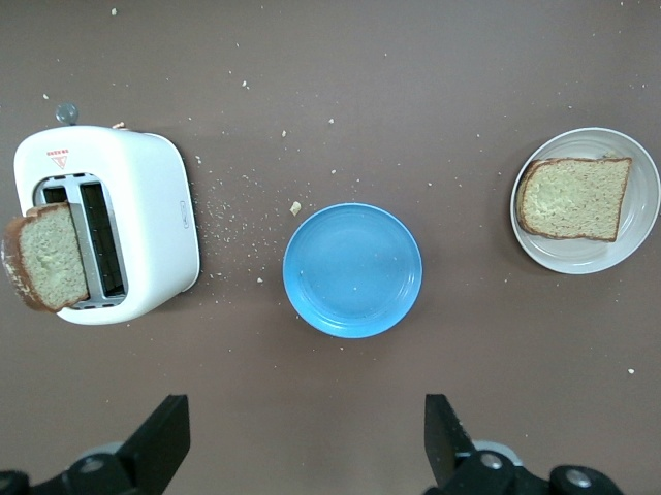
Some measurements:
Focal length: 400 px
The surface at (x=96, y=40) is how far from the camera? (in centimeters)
55.0 centimeters

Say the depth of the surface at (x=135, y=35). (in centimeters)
54.7 centimeters

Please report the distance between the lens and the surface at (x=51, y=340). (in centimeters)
64.0 centimeters

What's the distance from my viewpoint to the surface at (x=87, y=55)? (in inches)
21.8 inches

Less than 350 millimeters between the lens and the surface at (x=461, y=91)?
no

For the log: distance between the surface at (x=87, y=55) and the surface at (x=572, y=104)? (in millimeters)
673 millimeters

